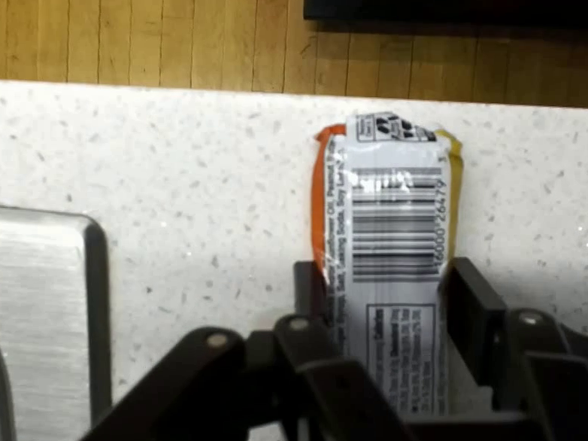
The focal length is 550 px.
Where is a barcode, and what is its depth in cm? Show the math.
Pixel: (396, 193)
Edge pixels: (398, 168), (398, 281)
Size in the image = 281 − 168 = 113 px
Actual size ≈ 3.3 cm
Depth = focal length × actual size ÷ size in the image = 550 × 3.3 ÷ 113 = 16.1 cm
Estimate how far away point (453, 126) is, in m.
0.175
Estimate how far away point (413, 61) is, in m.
1.013
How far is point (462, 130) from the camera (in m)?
0.175
